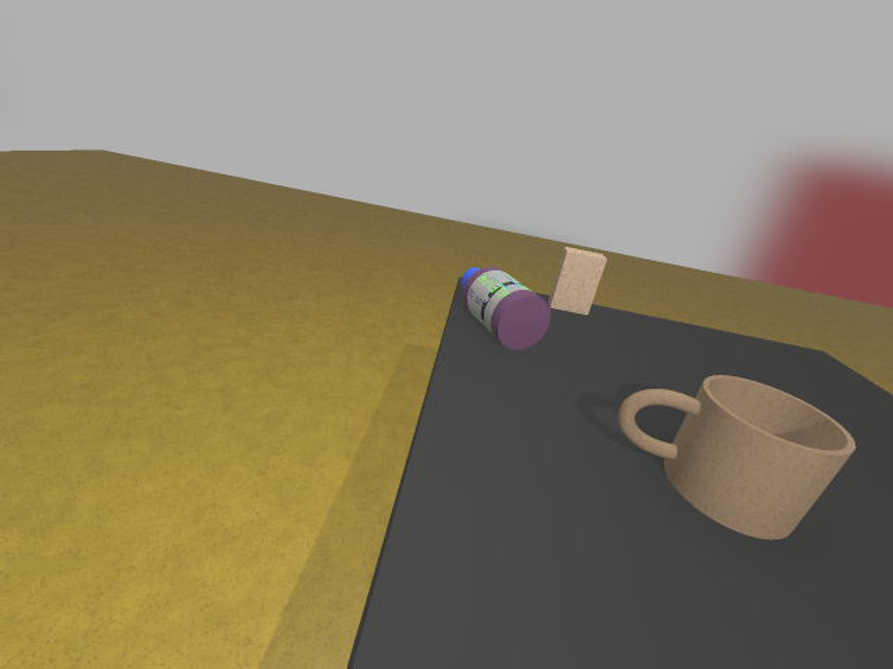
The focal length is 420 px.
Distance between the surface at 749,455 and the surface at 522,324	8.1 inches
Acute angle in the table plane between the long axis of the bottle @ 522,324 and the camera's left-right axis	69°
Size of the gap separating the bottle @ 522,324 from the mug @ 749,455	5.5 inches
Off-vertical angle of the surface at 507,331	0°
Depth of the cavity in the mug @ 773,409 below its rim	2.4 inches
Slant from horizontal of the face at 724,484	90°
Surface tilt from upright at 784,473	0°
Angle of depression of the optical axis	25°
